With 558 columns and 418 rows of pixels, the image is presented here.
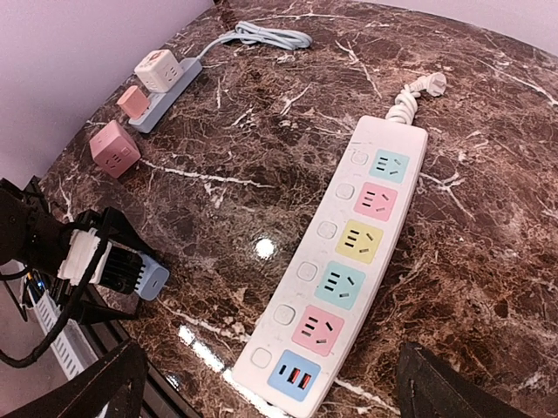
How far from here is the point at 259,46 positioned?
0.500 m

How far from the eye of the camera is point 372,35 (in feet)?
1.401

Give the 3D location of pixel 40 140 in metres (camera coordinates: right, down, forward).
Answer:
(-0.547, -0.165, 0.551)

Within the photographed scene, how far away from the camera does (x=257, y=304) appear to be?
281mm

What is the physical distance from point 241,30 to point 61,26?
1.391 feet

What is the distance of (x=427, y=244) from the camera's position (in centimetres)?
25.6

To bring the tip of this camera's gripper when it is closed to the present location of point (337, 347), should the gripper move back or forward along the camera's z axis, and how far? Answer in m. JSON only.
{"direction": "forward", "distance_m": 0.120}

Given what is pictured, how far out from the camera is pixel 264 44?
1.633 feet

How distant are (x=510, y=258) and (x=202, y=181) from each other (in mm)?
363

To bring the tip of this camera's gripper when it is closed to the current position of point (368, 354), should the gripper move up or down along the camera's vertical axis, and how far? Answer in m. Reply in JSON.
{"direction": "down", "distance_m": 0.073}

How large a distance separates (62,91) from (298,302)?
2.285 feet

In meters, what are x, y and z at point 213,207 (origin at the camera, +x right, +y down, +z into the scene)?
(-0.069, -0.003, 0.352)

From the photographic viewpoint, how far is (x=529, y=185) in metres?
0.241

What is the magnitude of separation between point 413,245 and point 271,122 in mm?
240

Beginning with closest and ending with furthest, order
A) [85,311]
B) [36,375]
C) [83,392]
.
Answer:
[83,392] → [85,311] → [36,375]

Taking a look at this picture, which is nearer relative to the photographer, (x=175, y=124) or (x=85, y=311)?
(x=85, y=311)

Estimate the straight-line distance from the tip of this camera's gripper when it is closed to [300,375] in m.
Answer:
0.143

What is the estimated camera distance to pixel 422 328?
224mm

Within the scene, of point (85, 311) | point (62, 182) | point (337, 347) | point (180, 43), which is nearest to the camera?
point (337, 347)

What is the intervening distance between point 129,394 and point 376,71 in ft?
1.462

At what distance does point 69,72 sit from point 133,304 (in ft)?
1.894

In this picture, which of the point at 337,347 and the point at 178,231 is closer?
the point at 337,347

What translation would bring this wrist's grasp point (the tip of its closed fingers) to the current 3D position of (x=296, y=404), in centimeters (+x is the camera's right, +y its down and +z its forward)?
(1.9, 10.1, 10.6)

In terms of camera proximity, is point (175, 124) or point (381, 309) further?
point (175, 124)

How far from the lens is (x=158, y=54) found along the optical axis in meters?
0.435

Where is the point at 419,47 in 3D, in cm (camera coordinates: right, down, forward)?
(23.4, -25.6, 38.3)

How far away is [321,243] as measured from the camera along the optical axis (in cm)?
26.0
